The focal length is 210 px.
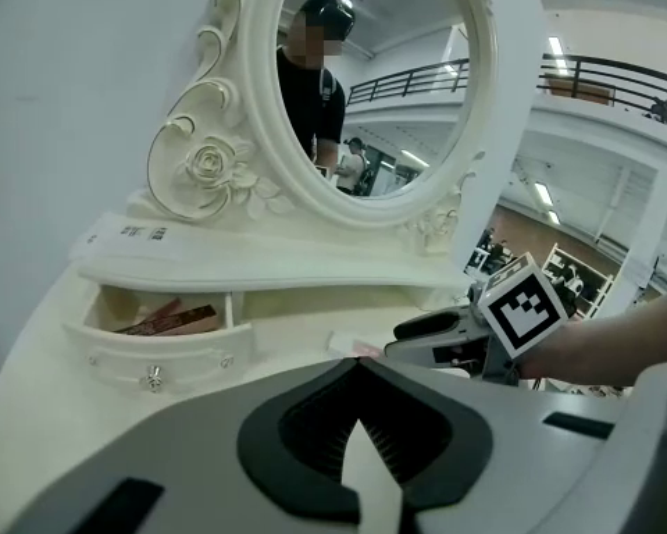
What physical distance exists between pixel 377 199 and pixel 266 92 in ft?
0.915

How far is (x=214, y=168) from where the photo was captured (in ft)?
0.768

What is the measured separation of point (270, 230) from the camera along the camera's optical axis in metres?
0.330

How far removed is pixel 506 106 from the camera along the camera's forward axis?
15.78 inches

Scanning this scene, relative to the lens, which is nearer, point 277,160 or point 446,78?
point 277,160

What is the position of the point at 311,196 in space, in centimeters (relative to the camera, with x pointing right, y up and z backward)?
(-3.5, 11.1, -32.1)

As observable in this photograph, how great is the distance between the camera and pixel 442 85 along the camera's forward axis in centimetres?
287.5

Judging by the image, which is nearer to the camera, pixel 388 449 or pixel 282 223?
pixel 388 449

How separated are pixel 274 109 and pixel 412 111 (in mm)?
4455

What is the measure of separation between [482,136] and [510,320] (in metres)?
0.489

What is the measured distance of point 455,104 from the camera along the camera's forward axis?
8.352 feet

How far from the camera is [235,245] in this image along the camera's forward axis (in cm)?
27.6

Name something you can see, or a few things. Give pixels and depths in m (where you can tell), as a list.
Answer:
- drawer (156, 349)
- packet (352, 346): 0.287 m

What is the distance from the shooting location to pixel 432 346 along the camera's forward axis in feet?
0.663

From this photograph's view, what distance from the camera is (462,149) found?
0.406 m

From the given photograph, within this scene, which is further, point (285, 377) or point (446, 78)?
point (446, 78)

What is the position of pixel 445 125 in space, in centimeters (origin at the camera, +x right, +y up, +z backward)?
(187.1, 241.3, -284.9)
